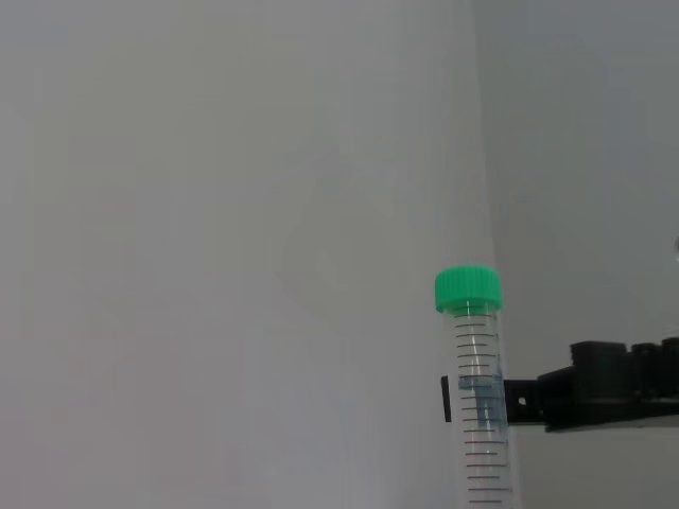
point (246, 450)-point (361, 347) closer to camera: Point (246, 450).
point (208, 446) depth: 529mm.
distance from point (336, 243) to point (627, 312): 387mm.
